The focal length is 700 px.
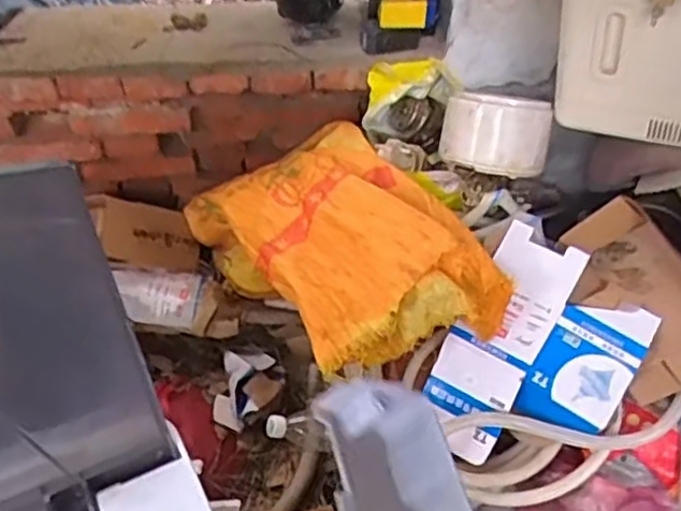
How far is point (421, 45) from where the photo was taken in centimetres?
124.5

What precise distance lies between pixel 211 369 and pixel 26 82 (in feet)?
2.043

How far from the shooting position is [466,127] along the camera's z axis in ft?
3.833

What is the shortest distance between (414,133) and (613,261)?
424 mm

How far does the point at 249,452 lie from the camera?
4.303 ft

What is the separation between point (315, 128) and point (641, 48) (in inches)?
24.26

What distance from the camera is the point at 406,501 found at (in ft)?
1.691

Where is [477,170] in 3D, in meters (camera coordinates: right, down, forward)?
(0.231, -0.144, 1.187)

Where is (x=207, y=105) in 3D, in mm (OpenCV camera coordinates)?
(-256, -289, 1360)

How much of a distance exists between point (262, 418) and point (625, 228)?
722mm

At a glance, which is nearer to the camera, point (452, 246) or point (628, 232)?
point (452, 246)

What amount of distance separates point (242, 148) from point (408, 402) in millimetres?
1005

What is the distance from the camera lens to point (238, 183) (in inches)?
51.32

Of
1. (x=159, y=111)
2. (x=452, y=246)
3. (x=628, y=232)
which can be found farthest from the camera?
(x=159, y=111)

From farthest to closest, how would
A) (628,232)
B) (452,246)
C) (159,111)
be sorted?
1. (159,111)
2. (628,232)
3. (452,246)

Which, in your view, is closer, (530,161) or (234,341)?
(530,161)

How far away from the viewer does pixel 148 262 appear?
1385 mm

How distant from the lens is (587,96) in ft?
3.660

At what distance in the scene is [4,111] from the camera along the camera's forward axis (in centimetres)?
128.1

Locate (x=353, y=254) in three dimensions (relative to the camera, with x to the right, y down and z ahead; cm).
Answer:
(2.1, -0.1, 112.3)

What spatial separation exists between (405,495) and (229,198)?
867 millimetres

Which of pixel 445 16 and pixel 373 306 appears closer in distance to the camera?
pixel 373 306

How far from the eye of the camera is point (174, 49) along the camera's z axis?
4.011 feet
